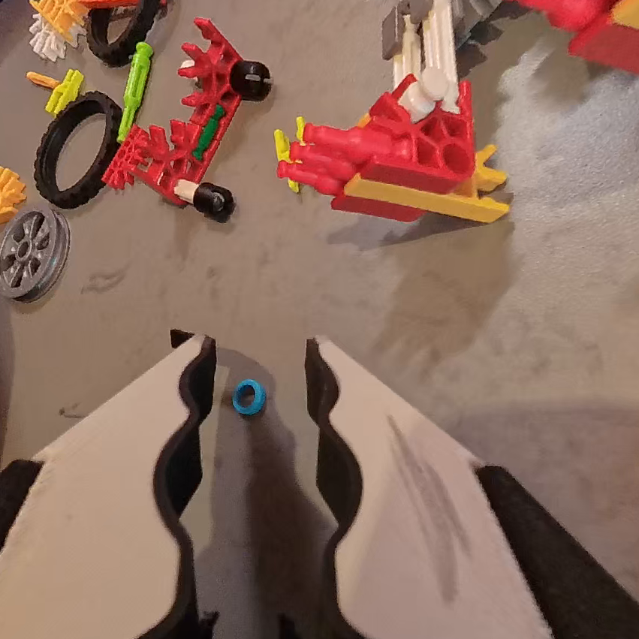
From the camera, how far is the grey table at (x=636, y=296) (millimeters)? Around 127 mm
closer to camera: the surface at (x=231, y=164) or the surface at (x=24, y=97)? The surface at (x=231, y=164)
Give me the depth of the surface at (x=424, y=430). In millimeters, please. Around 103 mm
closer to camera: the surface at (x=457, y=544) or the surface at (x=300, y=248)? The surface at (x=457, y=544)
